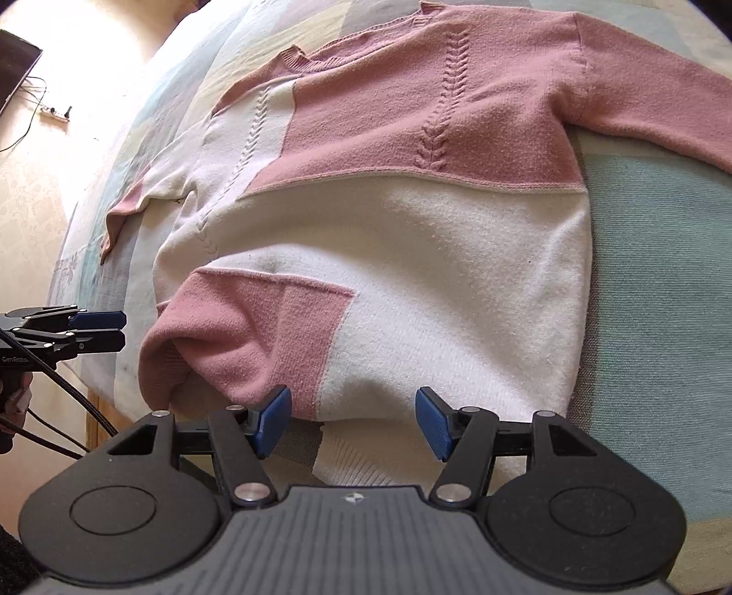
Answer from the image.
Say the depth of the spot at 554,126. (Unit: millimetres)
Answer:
About 167 mm.
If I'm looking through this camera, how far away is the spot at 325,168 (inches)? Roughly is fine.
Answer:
10 in or so.
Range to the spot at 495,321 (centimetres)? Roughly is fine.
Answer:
Roughly 19 cm from the viewpoint.
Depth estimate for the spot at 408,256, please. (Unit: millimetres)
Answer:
That's 225 mm.
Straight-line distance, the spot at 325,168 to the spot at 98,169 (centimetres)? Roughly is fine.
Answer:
About 112 cm.
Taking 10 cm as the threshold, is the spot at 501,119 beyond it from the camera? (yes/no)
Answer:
yes
